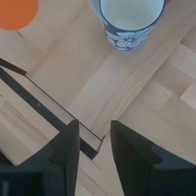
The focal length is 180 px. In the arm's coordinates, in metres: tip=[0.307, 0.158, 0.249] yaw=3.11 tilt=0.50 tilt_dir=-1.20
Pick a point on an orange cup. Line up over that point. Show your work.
Orange cup: at (6, 12)
Going straight down, the gripper lands at: (114, 118)
Error right in the picture: about -0.141 m
Error up in the picture: about 0.152 m
Picture right, in the arm's axes = (cos(yaw), sin(yaw)) = (cos(3.11), sin(3.11)) = (-1.000, 0.032)
Picture up, in the arm's axes = (-sin(yaw), cos(yaw)) = (-0.032, -1.000)
Move = error right * picture right + error up * picture up = -0.141 * (-1.000, 0.032) + 0.152 * (-0.032, -1.000) = (0.136, -0.157) m
New position = tip + move = (0.307, 0.158) + (0.136, -0.157) = (0.443, 0.001) m
Length of the move = sqrt(0.136^2 + (-0.157)^2) = 0.208 m
Lined up already (within 0.02 m)? 0.208 >= 0.02, so no
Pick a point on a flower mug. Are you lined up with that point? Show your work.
Flower mug: at (131, 19)
Going straight down, the gripper lands at: (114, 118)
Error right in the picture: about 0.030 m
Error up in the picture: about 0.133 m
Picture right, in the arm's axes = (cos(yaw), sin(yaw)) = (cos(3.11), sin(3.11)) = (-1.000, 0.032)
Picture up, in the arm's axes = (-sin(yaw), cos(yaw)) = (-0.032, -1.000)
Move = error right * picture right + error up * picture up = 0.030 * (-1.000, 0.032) + 0.133 * (-0.032, -1.000) = (-0.034, -0.132) m
New position = tip + move = (0.307, 0.158) + (-0.034, -0.132) = (0.273, 0.026) m
Length of the move = sqrt((-0.034)^2 + (-0.132)^2) = 0.136 m
Lined up (within 0.02 m)? 0.136 >= 0.02, so no
